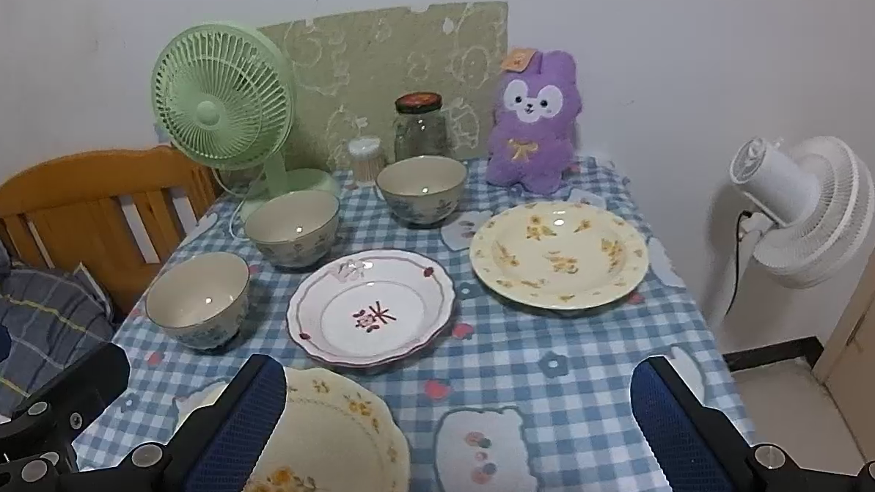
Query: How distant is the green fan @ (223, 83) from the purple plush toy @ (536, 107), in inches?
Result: About 17.1 inches
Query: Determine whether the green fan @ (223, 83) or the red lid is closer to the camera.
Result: The green fan
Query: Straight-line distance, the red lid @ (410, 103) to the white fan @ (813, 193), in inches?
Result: About 27.0 inches
